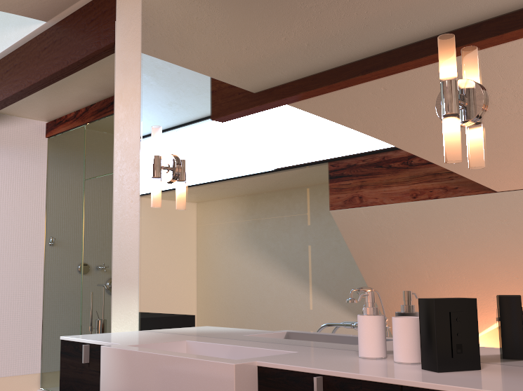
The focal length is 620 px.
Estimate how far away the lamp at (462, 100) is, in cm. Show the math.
Endpoints: (454, 35), (450, 163)
Physical size ≈ 32.9 cm
Apparent size = √((454 - 450)² + (163 - 35)²) = 128 px
Distance = focal length · physical size / apparent size = 620 · 32.9 / 128 = 159.4 cm
